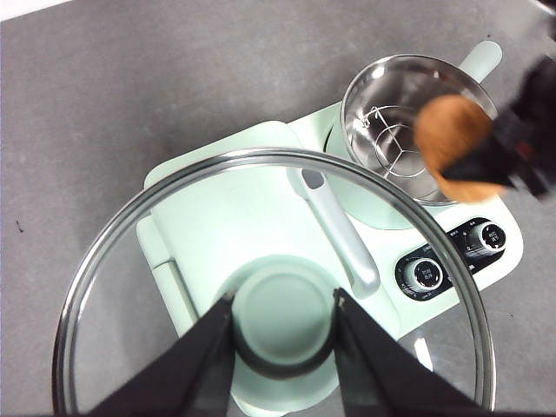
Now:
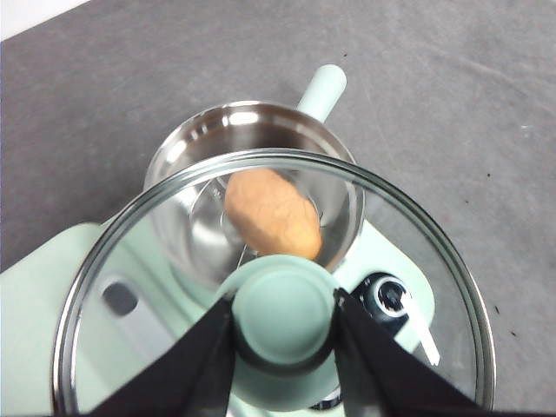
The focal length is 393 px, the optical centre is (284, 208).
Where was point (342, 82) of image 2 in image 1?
[499, 55]
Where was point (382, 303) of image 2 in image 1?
[484, 241]
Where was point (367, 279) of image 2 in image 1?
[472, 221]
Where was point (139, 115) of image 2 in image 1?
[305, 49]
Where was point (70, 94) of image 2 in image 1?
[255, 19]
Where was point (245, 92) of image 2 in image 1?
[394, 49]
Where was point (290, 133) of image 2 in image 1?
[452, 89]
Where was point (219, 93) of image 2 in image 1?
[372, 45]
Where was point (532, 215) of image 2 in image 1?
out of view
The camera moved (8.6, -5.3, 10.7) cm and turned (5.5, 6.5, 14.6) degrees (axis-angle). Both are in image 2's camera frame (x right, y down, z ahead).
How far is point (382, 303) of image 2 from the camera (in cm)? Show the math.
In image 1: (484, 241)
Lens distortion: small
Corrected for the turn = (484, 241) rotated by (-5.5, -6.5, -14.6) degrees = (439, 232)
Disparity in y = 232 − 303 = -71 px
Pixels from centre = 232 − 208 = 24 px
Depth = (focal length × move down − pixels from centre × move ahead) ÷ disparity = (393 × (-5.3) − 24 × 10.7) ÷ (-71) = (-2082.9 − 256.8) ÷ (-71) = -2339.7 ÷ (-71) = 33.0 cm
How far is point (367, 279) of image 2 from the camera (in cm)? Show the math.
In image 1: (472, 221)
Lens distortion: small
Corrected for the turn = (472, 221) rotated by (-5.5, -6.5, -14.6) degrees = (423, 217)
Disparity in y = 217 − 279 = -62 px
Pixels from centre = 217 − 208 = 9 px
Depth = (focal length × move down − pixels from centre × move ahead) ÷ disparity = (393 × (-5.3) − 9 × 10.7) ÷ (-62) = (-2082.9 − 96.3) ÷ (-62) = -2179.2 ÷ (-62) = 35.1 cm
